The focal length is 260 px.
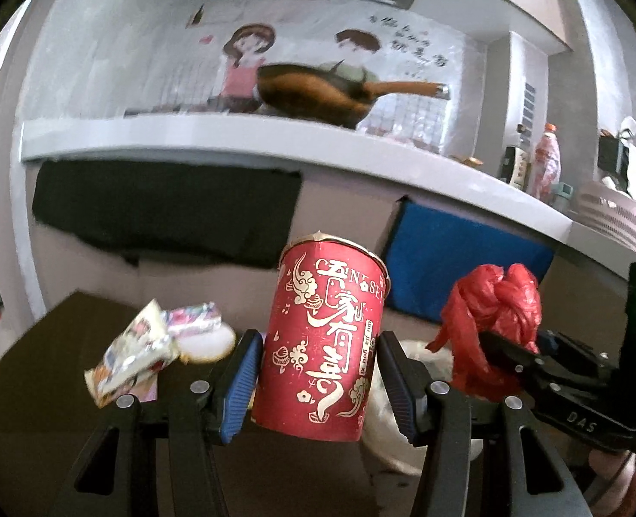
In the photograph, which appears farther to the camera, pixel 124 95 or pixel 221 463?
pixel 124 95

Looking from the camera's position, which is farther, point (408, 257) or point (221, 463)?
point (408, 257)

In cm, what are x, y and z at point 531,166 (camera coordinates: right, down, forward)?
(63.5, -28.0, 56.3)

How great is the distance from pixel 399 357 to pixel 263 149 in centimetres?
32.4

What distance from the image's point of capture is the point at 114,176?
349 millimetres

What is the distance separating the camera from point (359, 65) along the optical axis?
0.756m

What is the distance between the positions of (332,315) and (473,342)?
0.353 ft

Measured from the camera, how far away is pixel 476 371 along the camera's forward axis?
0.443 feet

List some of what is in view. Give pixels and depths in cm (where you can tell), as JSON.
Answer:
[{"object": "blue cushion", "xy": [460, 272]}, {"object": "wooden-handled pan", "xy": [318, 92], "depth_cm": 46.5}, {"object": "red paper cup", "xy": [324, 341], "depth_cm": 9.5}, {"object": "dark table", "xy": [39, 384]}, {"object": "grey counter", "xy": [275, 148], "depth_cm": 33.4}]

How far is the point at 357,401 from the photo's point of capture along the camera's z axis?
94 millimetres

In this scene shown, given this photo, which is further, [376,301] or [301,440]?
[301,440]

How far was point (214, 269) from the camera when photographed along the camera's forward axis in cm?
42.6

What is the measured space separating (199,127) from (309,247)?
0.326m

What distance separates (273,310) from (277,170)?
12.10 inches

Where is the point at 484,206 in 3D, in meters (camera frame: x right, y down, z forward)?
(0.260, -0.083, 0.349)

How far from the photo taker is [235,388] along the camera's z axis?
0.077 metres

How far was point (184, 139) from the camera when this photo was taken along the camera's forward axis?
32.8cm

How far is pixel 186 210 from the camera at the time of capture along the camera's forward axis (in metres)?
0.370
